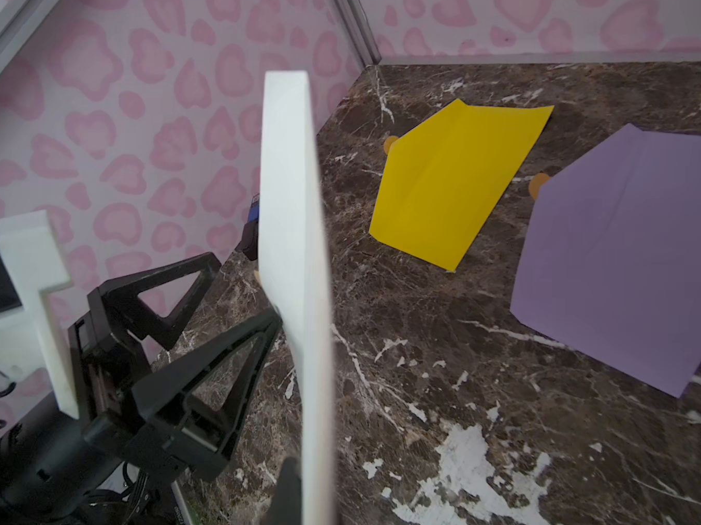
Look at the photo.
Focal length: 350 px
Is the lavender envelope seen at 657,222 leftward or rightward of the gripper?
right
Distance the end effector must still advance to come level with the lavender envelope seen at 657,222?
235mm
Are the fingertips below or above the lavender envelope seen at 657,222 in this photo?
below
